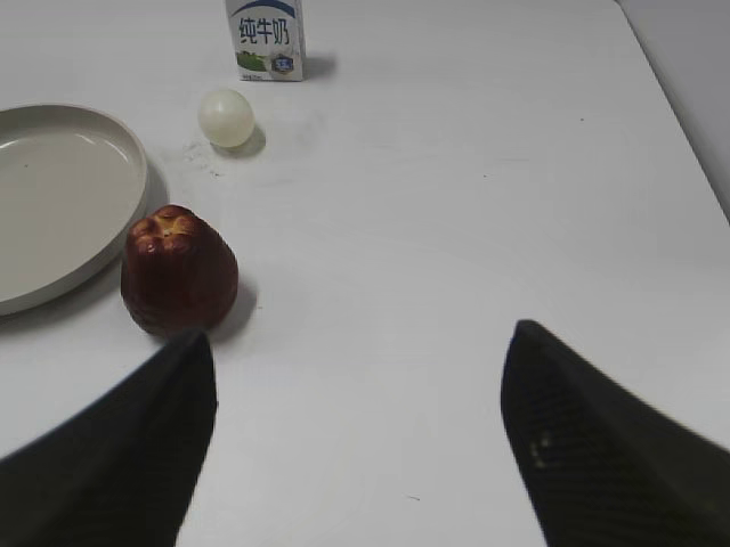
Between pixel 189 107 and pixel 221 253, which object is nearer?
pixel 221 253

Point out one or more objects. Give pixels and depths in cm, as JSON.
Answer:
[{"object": "apple", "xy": [179, 285], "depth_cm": 34.9}]

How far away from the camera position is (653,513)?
0.068 m

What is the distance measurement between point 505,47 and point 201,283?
422 millimetres

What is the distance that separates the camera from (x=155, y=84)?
0.590 m

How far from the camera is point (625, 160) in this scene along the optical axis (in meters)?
0.482

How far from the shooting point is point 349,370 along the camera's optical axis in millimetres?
376

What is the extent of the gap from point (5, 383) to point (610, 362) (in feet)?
1.337

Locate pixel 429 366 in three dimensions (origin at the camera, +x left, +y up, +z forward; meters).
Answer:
(-0.041, -0.076, 0.374)

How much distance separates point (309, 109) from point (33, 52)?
33.5cm

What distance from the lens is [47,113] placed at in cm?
51.3

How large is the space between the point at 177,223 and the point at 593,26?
1.654 feet

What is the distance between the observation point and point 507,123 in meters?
0.523

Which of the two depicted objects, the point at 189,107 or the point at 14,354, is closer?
the point at 14,354

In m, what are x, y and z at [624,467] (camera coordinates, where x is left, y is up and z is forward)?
(-0.034, -0.029, 0.075)

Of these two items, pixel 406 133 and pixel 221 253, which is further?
pixel 406 133

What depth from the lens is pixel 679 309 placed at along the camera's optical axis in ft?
1.266

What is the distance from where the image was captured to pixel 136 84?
591 millimetres
